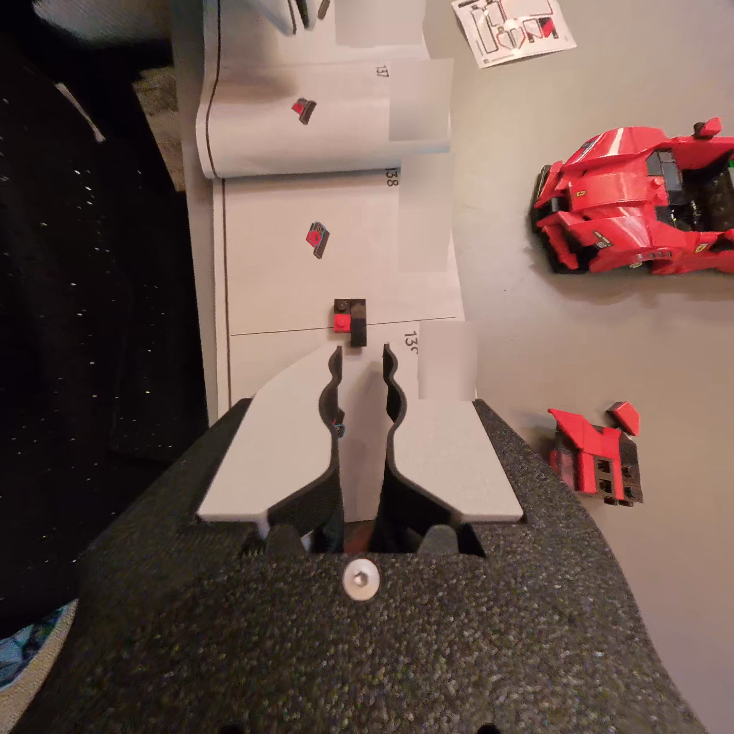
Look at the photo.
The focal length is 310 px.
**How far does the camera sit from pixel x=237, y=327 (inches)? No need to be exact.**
6 inches

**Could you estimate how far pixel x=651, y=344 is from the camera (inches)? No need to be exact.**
6 inches

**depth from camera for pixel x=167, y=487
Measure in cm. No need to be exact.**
7 centimetres

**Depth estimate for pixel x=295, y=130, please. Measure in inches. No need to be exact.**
6 inches

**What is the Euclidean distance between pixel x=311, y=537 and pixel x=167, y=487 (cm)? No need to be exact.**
9 centimetres

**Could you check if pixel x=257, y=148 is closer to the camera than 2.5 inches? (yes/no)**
No

